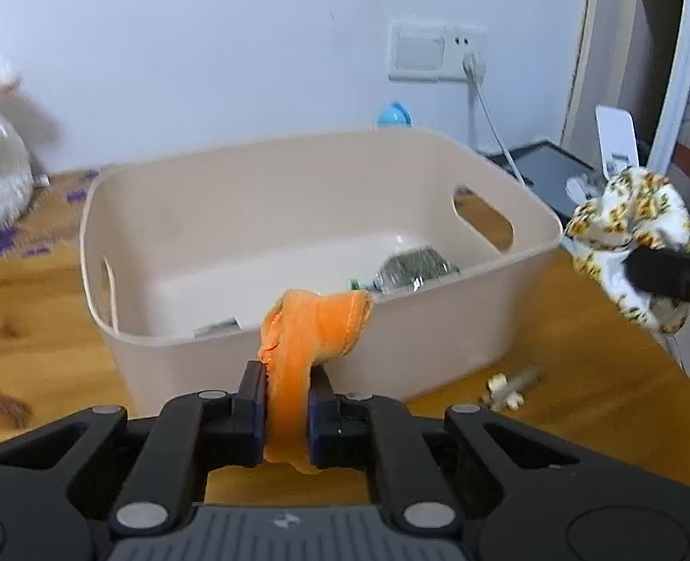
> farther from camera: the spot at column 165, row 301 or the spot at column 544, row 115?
the spot at column 544, row 115
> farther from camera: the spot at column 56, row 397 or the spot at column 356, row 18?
the spot at column 356, row 18
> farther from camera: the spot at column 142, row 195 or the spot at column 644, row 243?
the spot at column 142, row 195
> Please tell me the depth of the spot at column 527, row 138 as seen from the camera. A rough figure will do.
approx. 838 mm
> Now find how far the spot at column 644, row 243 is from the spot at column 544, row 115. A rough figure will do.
approx. 759 mm
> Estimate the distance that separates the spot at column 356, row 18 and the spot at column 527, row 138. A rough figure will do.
approx. 411 mm
